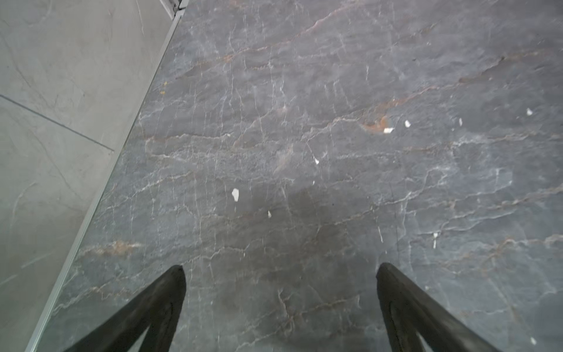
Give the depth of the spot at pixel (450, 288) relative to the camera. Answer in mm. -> 109 mm.
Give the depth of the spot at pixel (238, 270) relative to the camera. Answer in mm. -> 141 mm.
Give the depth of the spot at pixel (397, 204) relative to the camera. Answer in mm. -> 131 mm.
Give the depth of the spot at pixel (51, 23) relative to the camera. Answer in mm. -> 223 mm.
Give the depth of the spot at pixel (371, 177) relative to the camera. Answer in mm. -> 142 mm.
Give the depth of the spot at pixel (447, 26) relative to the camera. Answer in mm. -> 172 mm.
